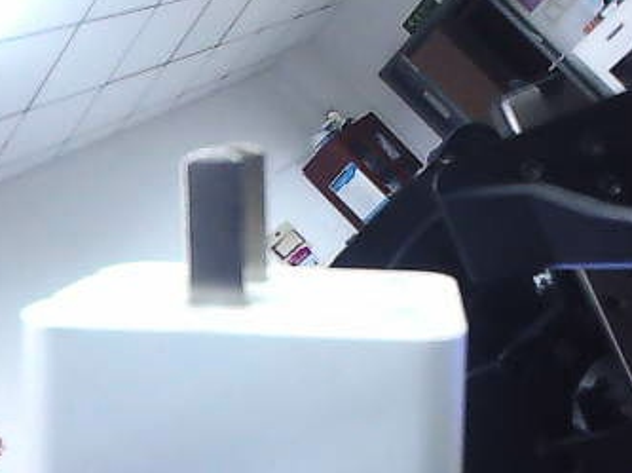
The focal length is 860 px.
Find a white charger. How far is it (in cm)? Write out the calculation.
Position in the image: (243, 460)
Endpoints: (29, 402), (464, 402)
Span in pixels = 464 - 29 = 435 px
Physical span ≈ 4.2 cm
Depth = focal length * physical span / span in pixels = 860 * 4.2 / 435 = 8.3 cm
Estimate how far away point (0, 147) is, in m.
4.350
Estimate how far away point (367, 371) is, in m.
0.082
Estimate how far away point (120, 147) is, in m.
5.277
